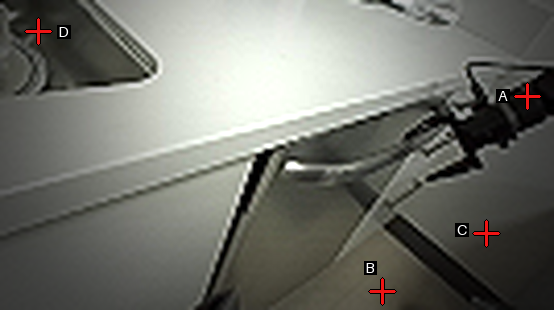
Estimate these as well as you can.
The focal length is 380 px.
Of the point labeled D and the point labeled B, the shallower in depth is the point labeled D.
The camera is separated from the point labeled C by 139.7 centimeters.
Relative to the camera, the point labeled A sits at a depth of 60.0 centimeters.
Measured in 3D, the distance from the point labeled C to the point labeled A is 96.4 centimeters.
